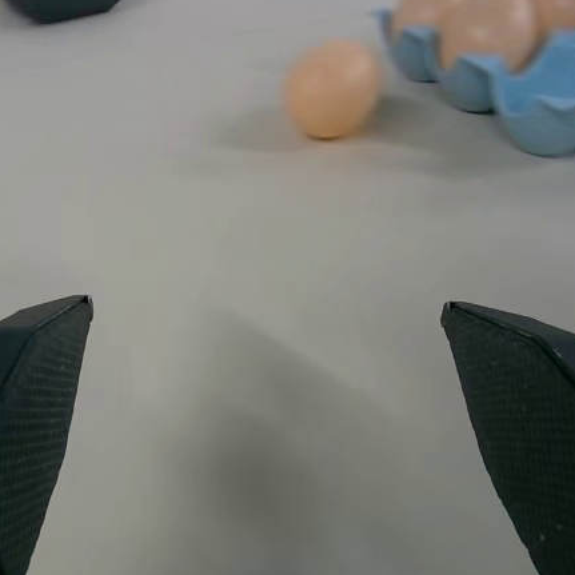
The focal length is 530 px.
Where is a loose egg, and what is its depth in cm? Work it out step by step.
Position in the image: (332, 87)
Endpoints: (332, 40), (332, 139)
Span in the image = 139 - 40 = 99 px
True span ≈ 4.3 cm
Distance from the camera = focal length · true span / span in the image = 530 · 4.3 / 99 = 23.0 cm
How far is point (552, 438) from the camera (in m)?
0.069
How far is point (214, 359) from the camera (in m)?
0.142
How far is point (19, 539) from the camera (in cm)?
6.8
